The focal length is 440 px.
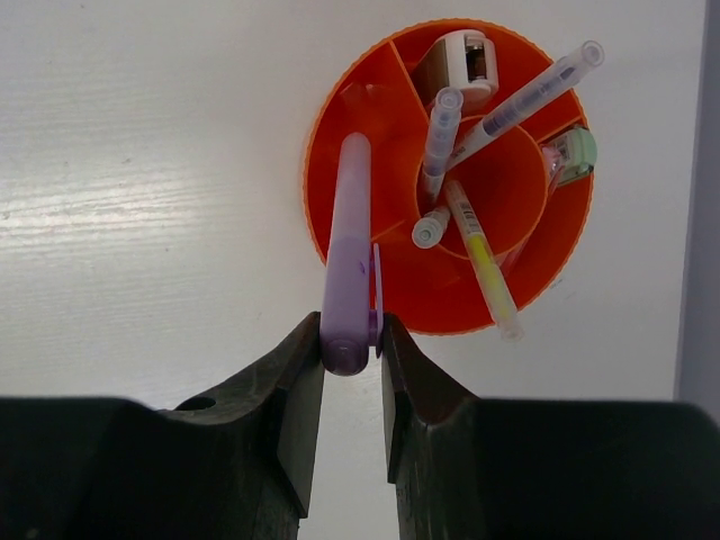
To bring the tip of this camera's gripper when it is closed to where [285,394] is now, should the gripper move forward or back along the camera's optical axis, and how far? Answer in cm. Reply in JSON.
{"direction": "back", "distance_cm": 6.4}

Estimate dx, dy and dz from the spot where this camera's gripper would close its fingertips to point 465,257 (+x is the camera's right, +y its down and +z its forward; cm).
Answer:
(4.8, -2.3, 4.4)

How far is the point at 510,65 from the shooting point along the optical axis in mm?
216

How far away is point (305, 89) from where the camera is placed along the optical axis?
274mm

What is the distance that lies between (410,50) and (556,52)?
0.160m

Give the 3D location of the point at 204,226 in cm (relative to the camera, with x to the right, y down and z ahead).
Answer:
(-10.4, -2.5, 27.7)

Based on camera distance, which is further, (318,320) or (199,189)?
(199,189)

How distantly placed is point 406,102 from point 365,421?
0.236 meters

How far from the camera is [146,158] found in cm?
26.1

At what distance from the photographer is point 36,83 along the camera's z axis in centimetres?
24.1

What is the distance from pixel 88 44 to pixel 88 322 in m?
0.162

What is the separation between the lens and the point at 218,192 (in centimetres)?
27.5

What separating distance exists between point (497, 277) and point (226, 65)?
204 mm

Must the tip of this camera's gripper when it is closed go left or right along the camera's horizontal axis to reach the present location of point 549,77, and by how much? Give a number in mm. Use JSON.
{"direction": "right", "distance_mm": 64}

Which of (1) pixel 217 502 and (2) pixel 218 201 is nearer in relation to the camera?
(1) pixel 217 502

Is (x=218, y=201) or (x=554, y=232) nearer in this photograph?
(x=554, y=232)

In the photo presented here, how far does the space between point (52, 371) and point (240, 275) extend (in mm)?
130

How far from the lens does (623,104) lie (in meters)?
0.327

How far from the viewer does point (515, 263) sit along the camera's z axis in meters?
0.250

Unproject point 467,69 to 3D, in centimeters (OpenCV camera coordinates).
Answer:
(4.5, -9.1, 20.3)

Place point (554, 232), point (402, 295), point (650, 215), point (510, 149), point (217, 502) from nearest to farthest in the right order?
1. point (217, 502)
2. point (510, 149)
3. point (554, 232)
4. point (402, 295)
5. point (650, 215)

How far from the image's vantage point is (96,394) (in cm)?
28.3

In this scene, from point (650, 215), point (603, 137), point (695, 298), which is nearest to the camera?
point (603, 137)

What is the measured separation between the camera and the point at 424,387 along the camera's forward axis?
8.4 centimetres

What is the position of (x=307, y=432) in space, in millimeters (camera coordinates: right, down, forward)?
(-16, 43, 115)

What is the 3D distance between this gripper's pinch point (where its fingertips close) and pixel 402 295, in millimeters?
114

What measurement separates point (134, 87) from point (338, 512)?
32.9 cm
